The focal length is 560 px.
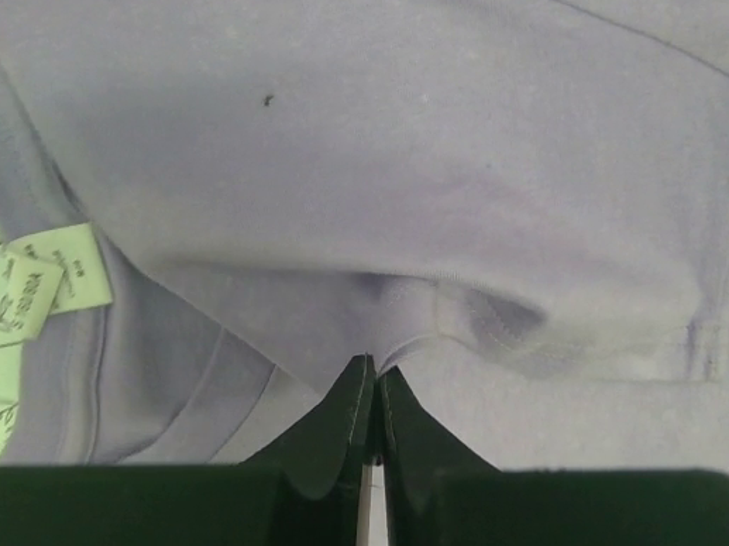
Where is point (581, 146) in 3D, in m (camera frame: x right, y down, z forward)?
(0.066, -0.038, 0.167)

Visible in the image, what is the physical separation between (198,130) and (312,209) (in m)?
0.039

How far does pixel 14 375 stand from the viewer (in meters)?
0.177

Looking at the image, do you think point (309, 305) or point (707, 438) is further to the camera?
point (707, 438)

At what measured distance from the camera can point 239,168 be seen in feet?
0.531

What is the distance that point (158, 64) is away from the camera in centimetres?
15.6

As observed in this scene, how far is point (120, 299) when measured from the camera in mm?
172

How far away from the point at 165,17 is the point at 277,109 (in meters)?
0.037

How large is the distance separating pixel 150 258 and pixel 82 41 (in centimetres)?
6.1

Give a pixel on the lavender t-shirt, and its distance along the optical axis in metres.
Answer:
(432,143), 0.164 metres

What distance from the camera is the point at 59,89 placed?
15.5cm

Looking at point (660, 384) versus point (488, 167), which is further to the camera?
point (660, 384)

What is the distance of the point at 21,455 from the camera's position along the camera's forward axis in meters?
0.184

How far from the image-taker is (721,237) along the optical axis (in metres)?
0.180

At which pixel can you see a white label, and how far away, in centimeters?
(58, 270), 16.6 centimeters

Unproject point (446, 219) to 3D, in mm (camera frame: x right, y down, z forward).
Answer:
(25, -16, 167)

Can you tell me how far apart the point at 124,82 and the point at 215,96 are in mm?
24

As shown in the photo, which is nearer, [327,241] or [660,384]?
[327,241]

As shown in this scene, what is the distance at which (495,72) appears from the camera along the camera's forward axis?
0.160 metres
